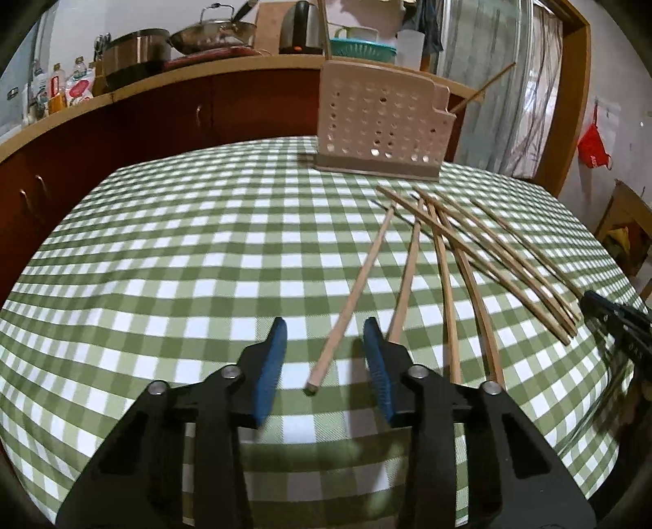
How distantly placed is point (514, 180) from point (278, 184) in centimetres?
53.1

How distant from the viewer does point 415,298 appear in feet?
0.526

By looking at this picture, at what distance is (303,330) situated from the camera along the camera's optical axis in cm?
13.8

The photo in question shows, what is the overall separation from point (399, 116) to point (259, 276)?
25.0cm

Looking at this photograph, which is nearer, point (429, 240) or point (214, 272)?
point (214, 272)

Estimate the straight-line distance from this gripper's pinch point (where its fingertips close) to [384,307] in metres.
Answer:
0.044

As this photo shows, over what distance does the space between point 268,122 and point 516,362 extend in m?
0.700

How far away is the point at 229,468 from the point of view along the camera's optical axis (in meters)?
0.040

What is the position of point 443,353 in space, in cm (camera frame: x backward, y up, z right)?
(-13.0, -5.4, 6.9)

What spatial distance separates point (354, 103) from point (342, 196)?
0.386 feet

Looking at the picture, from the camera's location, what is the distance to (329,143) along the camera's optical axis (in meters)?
0.289

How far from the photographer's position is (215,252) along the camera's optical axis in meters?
0.180

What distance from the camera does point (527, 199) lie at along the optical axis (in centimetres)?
35.9

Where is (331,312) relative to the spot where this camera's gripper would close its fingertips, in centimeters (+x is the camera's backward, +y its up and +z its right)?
(-1.7, 0.5, 0.4)

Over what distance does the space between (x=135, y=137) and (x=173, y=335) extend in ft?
2.551

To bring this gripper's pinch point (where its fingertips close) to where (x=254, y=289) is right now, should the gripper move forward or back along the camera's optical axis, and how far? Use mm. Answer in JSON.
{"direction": "forward", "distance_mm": 25}

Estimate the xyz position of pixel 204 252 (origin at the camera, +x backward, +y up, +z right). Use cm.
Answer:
(-17.9, 0.8, -9.4)

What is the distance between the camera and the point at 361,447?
0.090 m

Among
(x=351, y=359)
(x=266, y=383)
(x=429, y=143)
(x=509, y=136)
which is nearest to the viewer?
(x=266, y=383)

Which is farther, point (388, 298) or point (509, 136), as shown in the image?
point (509, 136)

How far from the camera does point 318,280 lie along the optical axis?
0.167 m

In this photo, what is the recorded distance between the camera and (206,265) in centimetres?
16.8

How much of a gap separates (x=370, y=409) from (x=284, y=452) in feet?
0.151

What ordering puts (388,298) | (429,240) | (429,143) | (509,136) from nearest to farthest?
1. (388,298)
2. (429,240)
3. (429,143)
4. (509,136)

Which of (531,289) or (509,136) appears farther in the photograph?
(509,136)

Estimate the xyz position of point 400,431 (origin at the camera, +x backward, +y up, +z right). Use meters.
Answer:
(-0.096, -0.081, 0.036)

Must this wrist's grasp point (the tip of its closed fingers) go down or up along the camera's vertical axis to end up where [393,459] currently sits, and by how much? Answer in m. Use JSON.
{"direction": "down", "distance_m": 0.055}
